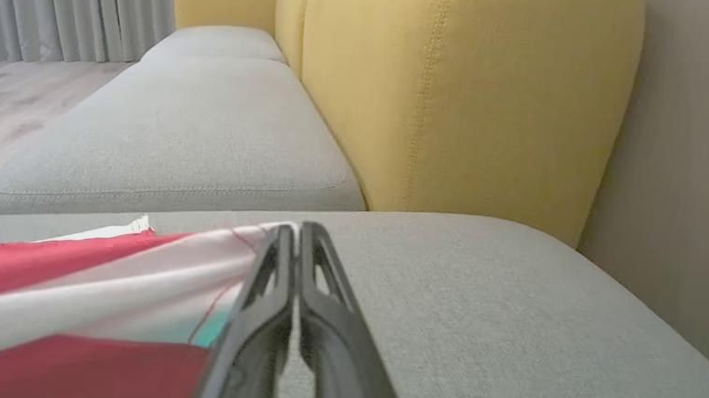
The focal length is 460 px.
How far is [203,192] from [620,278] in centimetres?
59.6

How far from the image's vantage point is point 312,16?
55.58 inches

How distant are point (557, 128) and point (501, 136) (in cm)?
7.6

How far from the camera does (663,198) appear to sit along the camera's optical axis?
62.8cm

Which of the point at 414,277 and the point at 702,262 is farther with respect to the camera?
the point at 702,262

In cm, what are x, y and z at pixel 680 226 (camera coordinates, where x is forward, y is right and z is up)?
(60.8, 39.6, -3.4)

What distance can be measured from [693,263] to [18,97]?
2.846 metres

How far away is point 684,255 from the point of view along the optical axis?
0.602m

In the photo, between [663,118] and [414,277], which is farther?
[663,118]

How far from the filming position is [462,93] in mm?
587

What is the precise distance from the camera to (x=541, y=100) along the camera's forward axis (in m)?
0.611

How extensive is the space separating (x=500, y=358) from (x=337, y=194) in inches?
15.97

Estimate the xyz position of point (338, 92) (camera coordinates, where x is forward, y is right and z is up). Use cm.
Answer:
(95.7, -3.4, 22.2)

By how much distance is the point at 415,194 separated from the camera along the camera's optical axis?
65.0cm

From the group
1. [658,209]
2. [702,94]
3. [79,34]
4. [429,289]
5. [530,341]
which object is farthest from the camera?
[79,34]

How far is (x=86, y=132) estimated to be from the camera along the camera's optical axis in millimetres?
706

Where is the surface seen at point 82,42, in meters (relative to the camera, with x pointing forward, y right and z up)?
(3.316, -2.116, 1.231)

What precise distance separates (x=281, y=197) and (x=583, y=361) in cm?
42.5

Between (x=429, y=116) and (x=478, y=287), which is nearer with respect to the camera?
(x=478, y=287)

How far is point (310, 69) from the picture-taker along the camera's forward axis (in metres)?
1.383

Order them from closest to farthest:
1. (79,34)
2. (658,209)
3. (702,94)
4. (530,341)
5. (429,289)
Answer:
(530,341), (429,289), (702,94), (658,209), (79,34)

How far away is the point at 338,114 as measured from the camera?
0.941 meters

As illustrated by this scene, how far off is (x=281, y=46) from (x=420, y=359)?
2032 mm
